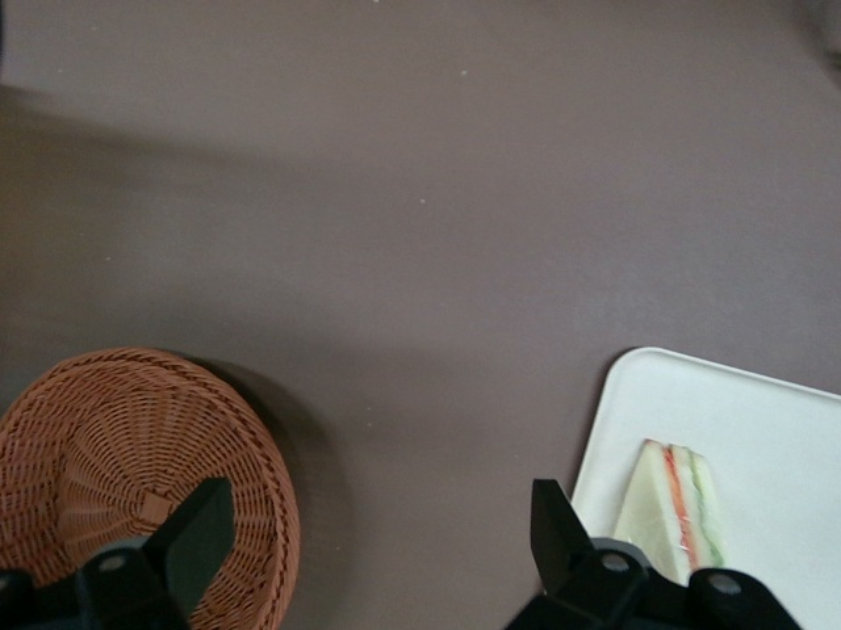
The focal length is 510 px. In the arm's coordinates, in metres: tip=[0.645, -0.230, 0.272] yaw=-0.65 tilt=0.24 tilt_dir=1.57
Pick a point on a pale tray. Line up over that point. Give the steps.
Pale tray: pixel (777, 433)
Spot straight below the gripper: (455, 390)
Offset right in the picture ≈ 0.250 m
Offset up in the picture ≈ -0.033 m
Picture right, in the arm's axes = (cos(yaw), sin(yaw)) = (cos(-0.65), sin(-0.65)) = (0.796, -0.605)
Picture up, in the arm's axes = (-sin(yaw), cos(yaw)) = (0.605, 0.796)
Move = offset right × picture right + offset up × picture up = 0.250 × (0.796, -0.605) + (-0.033) × (0.605, 0.796) = (0.179, -0.178) m
Goal = tip + move = (0.645, -0.230) + (0.179, -0.178) = (0.824, -0.408) m
Distance to move = √(0.179² + (-0.178)²) = 0.252 m
Lined up to begin with (within 0.02 m)? 0.252 ≥ 0.02, so no
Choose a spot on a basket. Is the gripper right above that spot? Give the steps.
Basket: pixel (118, 448)
Spot straight below the gripper: (455, 390)
Offset right in the picture ≈ -0.302 m
Offset up in the picture ≈ -0.051 m
Picture right, in the arm's axes = (cos(yaw), sin(yaw)) = (cos(-0.65), sin(-0.65)) = (0.796, -0.605)
Picture up, in the arm's axes = (-sin(yaw), cos(yaw)) = (0.605, 0.796)
Move = offset right × picture right + offset up × picture up = -0.302 × (0.796, -0.605) + (-0.051) × (0.605, 0.796) = (-0.271, 0.142) m
Goal = tip + move = (0.645, -0.230) + (-0.271, 0.142) = (0.374, -0.088) m
Distance to move = √((-0.271)² + 0.142²) = 0.306 m
Lined up (within 0.02 m)? 0.306 ≥ 0.02, so no
